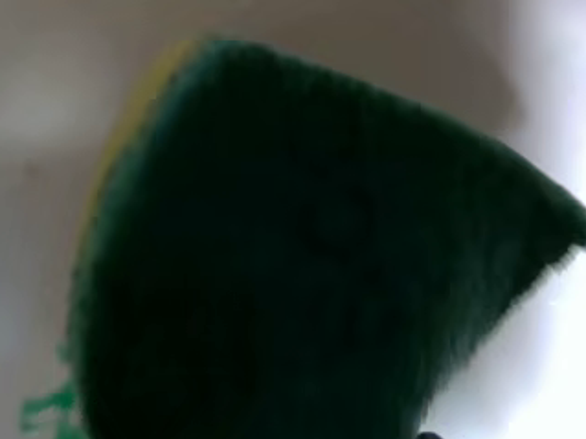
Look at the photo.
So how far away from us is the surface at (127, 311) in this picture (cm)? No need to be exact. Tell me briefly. Roughly 9 centimeters.
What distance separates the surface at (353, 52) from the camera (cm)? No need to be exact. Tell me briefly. Estimated at 10 centimeters.
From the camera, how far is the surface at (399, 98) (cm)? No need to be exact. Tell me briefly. Depth: 10 centimeters.
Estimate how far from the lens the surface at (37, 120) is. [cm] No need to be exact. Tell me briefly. It's roughly 9 centimeters from the lens.
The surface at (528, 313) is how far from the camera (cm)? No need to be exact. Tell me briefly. It's about 11 centimeters away.
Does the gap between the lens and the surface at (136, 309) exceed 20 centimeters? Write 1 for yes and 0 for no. 0
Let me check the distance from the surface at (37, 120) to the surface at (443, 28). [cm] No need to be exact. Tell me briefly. Close to 7 centimeters.
